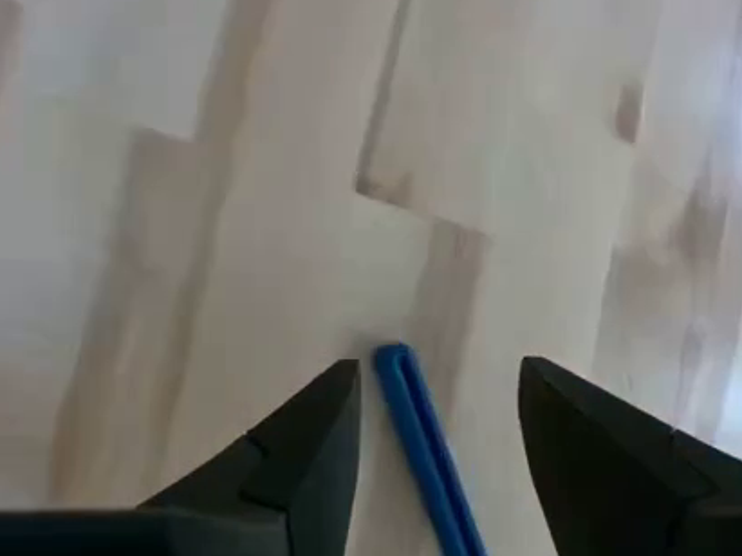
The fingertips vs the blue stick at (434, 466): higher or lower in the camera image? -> Higher
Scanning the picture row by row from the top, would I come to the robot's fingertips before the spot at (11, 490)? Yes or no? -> Yes
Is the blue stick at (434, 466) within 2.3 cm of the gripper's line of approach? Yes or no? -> No
